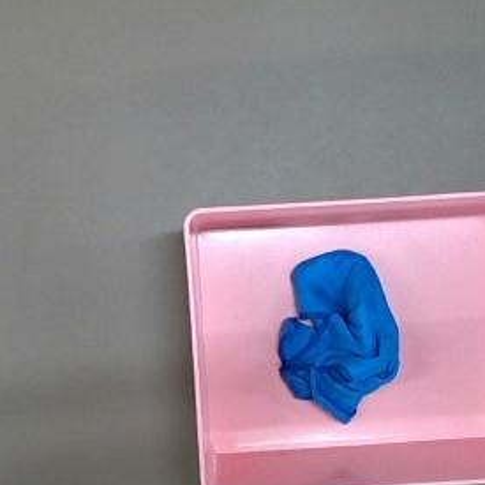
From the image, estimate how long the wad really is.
15.7 cm.
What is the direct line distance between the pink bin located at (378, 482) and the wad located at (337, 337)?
12.9 cm.
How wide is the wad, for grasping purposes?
10.9 cm.
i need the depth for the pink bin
57.6 cm.
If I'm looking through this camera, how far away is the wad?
61.4 cm.
